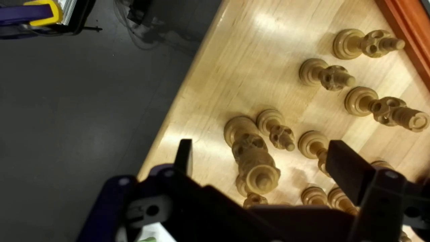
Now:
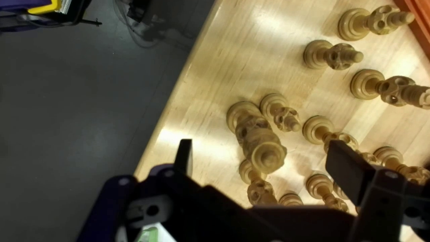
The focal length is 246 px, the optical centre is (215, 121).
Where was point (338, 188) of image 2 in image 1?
[332, 200]
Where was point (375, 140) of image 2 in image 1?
[368, 154]
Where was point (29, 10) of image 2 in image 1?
[30, 22]
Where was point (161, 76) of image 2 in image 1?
[160, 78]
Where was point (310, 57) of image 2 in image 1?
[306, 75]
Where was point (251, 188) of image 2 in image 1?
[247, 202]
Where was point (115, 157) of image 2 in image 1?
[113, 158]
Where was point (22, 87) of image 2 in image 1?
[21, 88]
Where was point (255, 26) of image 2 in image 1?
[254, 42]
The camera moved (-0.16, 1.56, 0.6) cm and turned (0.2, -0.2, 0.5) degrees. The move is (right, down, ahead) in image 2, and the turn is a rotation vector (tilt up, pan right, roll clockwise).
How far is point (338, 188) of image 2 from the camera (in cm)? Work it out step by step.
Match in image 1: (332, 200)
Lens distortion: small
Corrected for the turn = (332, 200) rotated by (-0.2, 0.2, -0.5) degrees = (334, 200)
Shift in y = 200 − 188 = 12 px
Pixels from centre = 200 − 121 = 79 px
Depth = (focal length × move down − pixels from centre × move ahead) / shift = (246 × 1.56 − 79 × 0.6) / 12 = (383.76 − 47.4) / 12 = 336.36 / 12 = 28.0 cm
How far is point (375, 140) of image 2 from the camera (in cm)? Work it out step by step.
Match in image 1: (368, 154)
Lens distortion: small
Corrected for the turn = (368, 154) rotated by (-0.2, 0.2, -0.5) degrees = (370, 154)
Shift in y = 154 − 140 = 14 px
Pixels from centre = 154 − 121 = 33 px
Depth = (focal length × move down − pixels from centre × move ahead) / shift = (246 × 1.56 − 33 × 0.6) / 14 = (383.76 − 19.8) / 14 = 363.96 / 14 = 26.0 cm
